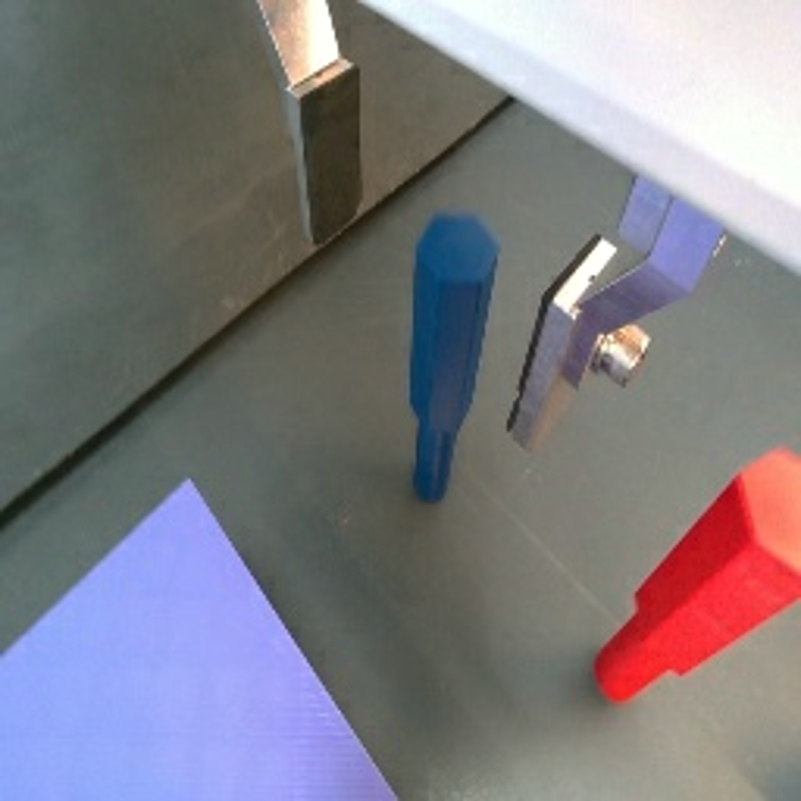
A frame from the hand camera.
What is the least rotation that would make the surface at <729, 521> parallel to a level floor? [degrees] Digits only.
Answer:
90
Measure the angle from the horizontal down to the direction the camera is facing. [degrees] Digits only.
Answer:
54
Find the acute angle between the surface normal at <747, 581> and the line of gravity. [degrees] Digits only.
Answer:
88
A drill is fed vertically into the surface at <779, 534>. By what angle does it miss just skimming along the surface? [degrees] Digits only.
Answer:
88
